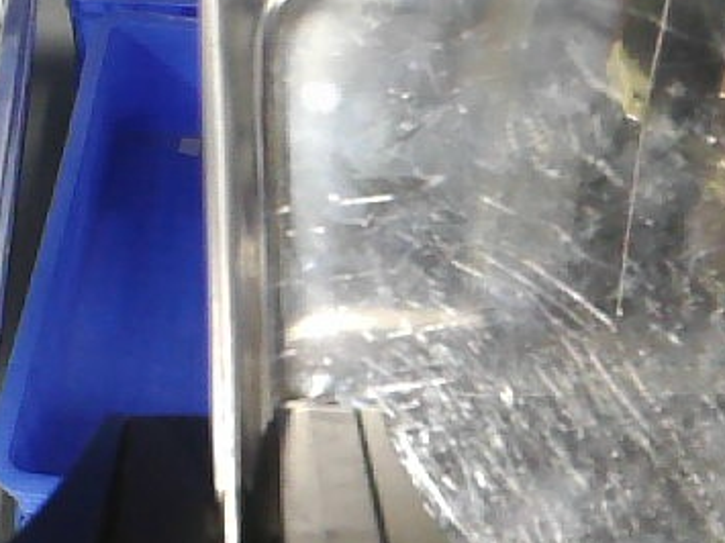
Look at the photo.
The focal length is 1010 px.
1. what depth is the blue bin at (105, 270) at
83.4 cm
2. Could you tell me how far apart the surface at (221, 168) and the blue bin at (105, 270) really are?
71.9 cm
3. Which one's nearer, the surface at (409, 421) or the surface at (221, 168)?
The surface at (221, 168)
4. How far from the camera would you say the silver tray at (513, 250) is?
18.7 cm
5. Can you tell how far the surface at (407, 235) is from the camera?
18.0 cm
